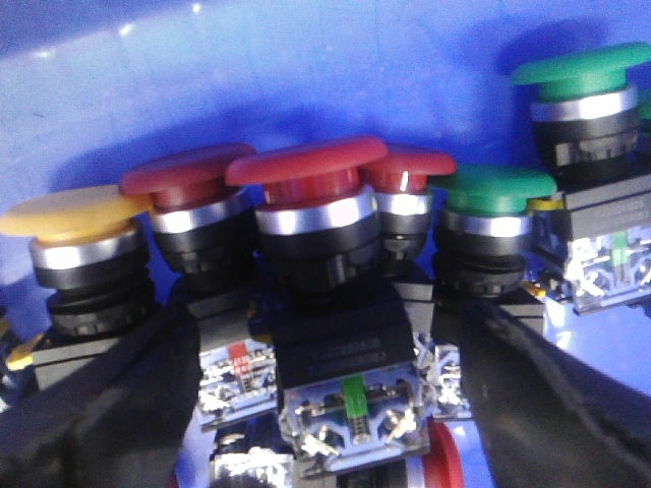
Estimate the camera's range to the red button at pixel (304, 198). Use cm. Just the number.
11.2
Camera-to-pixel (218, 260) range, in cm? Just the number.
13.7
